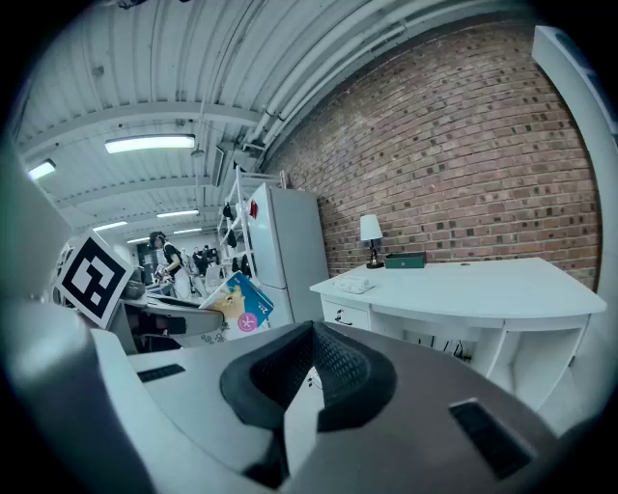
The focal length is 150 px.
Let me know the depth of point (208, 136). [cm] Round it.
Around 178 centimetres.
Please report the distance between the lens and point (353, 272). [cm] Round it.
Around 103 centimetres.
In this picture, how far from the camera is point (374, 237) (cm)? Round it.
Around 101 centimetres.
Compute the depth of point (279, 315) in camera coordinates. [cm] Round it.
Around 130 centimetres.
